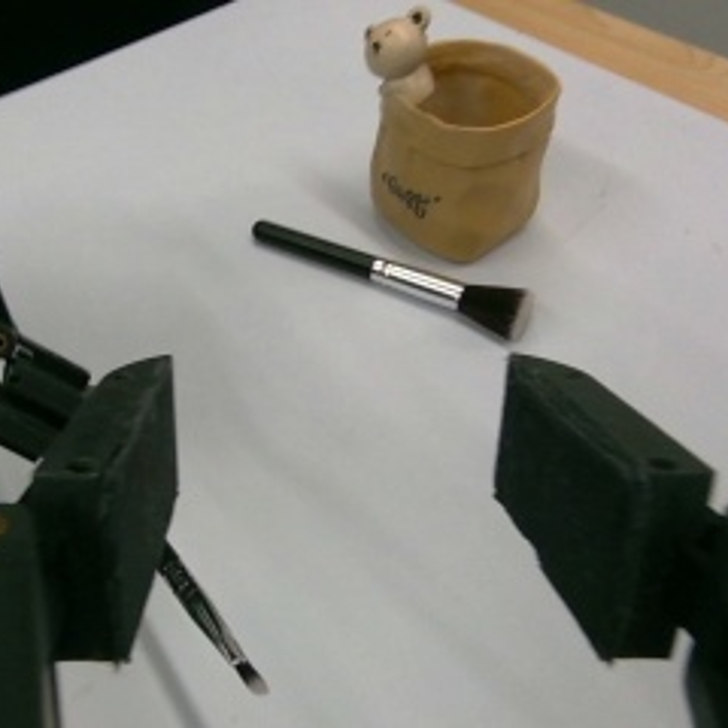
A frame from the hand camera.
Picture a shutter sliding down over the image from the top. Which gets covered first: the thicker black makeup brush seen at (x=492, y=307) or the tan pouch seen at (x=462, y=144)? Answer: The tan pouch.
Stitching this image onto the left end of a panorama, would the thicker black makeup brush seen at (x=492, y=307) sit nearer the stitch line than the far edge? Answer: Yes.
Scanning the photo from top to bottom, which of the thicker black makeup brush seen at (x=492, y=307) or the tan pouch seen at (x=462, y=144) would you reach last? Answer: The thicker black makeup brush.
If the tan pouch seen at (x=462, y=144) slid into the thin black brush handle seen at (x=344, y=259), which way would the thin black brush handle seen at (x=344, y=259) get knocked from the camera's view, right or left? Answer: Left.
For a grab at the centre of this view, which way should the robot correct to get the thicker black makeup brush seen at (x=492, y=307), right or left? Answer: Right.
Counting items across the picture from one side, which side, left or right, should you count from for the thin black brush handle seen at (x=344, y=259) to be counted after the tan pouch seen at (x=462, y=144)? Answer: Right.
